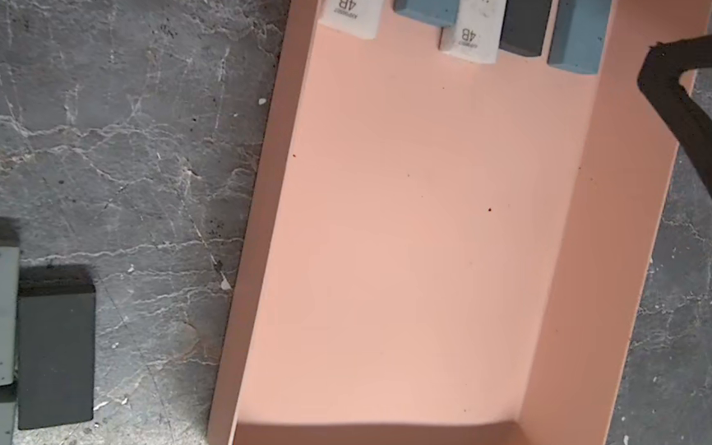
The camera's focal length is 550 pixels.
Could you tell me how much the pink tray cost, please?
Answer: I can't tell the tray's price from the photo.
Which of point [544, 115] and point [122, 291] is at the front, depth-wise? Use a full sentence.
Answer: Comparing point [544, 115] with point [122, 291], the nearer to the camera is point [122, 291].
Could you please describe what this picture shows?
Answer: A pink tray with a few white, blue and dark blocks at one end sits on a grey, cracked-looking surface, with more dark and grey blocks to the left and part of a dark gripper at the right edge.
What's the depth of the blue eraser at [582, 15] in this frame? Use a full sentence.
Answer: The blue eraser at [582, 15] appears at a camera distance of 265 millimetres.
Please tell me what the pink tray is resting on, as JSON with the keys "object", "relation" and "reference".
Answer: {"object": "pink tray", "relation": "on", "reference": "grey surface with pale crack-like veins"}
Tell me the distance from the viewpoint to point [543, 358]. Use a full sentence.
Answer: In this image, the depth of point [543, 358] is roughly 297 millimetres.
